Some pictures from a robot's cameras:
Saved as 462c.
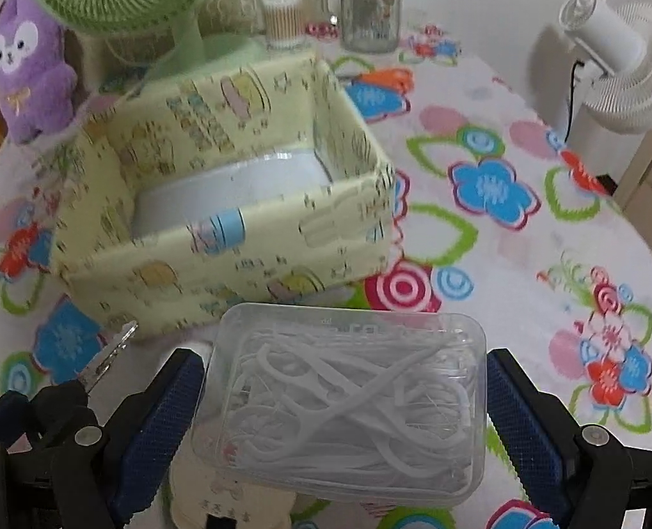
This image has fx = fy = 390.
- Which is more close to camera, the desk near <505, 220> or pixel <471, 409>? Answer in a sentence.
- For the desk near <505, 220> versus pixel <471, 409>, closer to the camera is pixel <471, 409>.
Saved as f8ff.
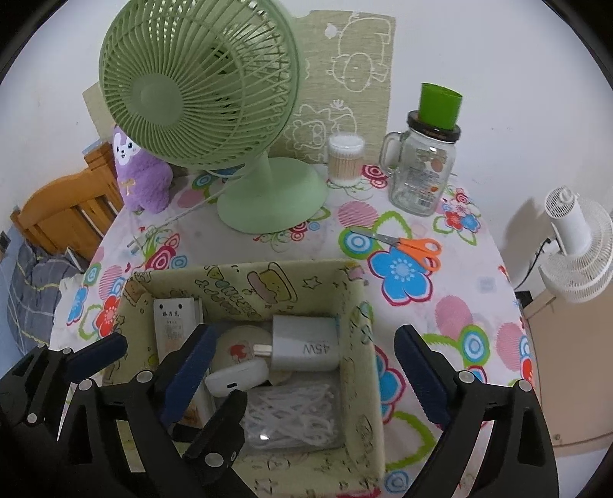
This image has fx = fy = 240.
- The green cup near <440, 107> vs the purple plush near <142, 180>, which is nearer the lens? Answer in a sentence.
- Of the green cup near <440, 107> and the purple plush near <142, 180>, the one in front from the camera's view is the green cup.
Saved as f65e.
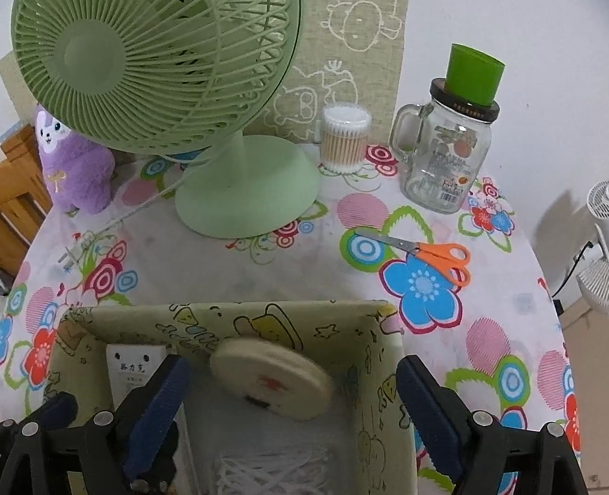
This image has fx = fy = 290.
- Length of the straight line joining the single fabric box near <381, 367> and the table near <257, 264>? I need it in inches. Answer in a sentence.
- The single fabric box near <381, 367> and the table near <257, 264> sit about 6.6 inches from each other.
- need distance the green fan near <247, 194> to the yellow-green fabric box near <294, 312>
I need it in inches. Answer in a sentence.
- The distance from the green fan near <247, 194> to the yellow-green fabric box near <294, 312> is 7.7 inches.
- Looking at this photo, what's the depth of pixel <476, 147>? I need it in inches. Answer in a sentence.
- The image puts pixel <476, 147> at a depth of 9.3 inches.
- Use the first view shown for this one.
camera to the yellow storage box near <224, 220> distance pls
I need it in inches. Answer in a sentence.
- The z-distance from the camera to the yellow storage box near <224, 220> is 7.3 inches.
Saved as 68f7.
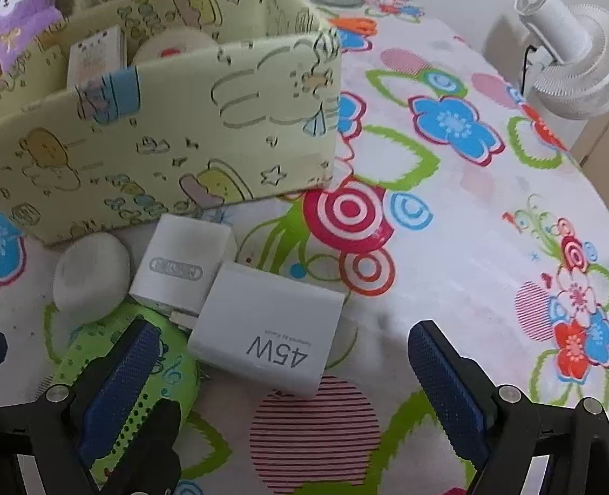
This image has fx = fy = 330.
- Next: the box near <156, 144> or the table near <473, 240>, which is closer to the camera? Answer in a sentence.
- Between the box near <156, 144> and the table near <473, 240>, the one that comes first in depth is the box.
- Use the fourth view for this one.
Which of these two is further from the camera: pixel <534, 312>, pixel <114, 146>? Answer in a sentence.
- Of pixel <534, 312> and pixel <114, 146>, the one sitting further away is pixel <534, 312>.
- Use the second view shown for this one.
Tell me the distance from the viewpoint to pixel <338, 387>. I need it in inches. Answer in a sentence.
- In camera coordinates, pixel <338, 387> has a depth of 7.1 inches.
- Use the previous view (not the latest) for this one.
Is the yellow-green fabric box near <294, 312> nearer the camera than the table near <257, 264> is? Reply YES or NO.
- YES.
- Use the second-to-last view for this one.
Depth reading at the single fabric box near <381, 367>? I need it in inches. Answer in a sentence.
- Looking through the camera, the single fabric box near <381, 367> is about 5.0 inches away.
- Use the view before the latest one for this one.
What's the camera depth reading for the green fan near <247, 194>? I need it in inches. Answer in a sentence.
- The green fan near <247, 194> appears at a camera distance of 11.9 inches.
